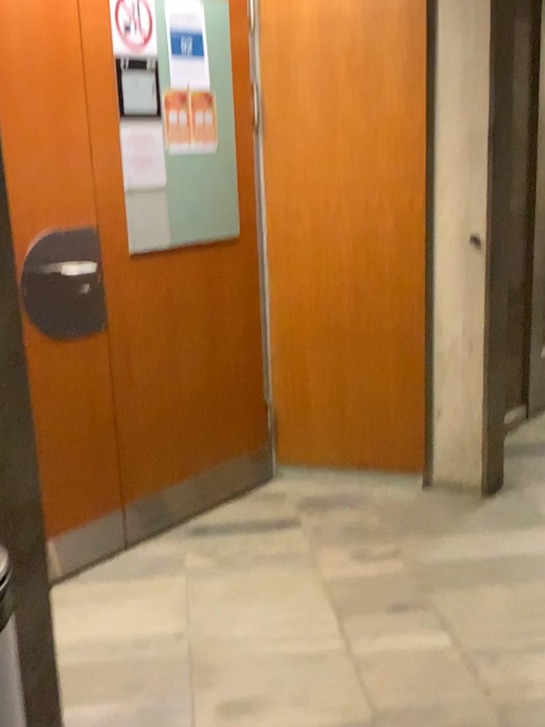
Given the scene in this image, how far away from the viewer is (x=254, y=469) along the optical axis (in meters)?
4.47

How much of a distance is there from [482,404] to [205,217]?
1332 millimetres

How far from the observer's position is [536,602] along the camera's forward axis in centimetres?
329

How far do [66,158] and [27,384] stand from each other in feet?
2.43

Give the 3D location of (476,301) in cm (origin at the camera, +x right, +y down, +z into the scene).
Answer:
(80, -24, 413)

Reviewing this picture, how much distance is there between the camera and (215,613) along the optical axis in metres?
3.33

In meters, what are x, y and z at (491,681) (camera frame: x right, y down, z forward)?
(0.60, 0.86, 2.81)

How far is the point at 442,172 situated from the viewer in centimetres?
398

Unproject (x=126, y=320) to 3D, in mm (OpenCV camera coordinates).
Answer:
(-515, -148, 3733)

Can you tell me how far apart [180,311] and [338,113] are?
986 mm

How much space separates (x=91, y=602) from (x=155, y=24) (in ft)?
6.57

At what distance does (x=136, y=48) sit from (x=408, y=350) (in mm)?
1524

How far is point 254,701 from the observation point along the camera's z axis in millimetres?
2750

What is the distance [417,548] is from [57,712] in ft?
5.87

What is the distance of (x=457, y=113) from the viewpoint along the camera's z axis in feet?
12.9

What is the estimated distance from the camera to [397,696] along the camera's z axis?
9.01ft

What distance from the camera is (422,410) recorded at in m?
4.22

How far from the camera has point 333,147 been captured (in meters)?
4.17
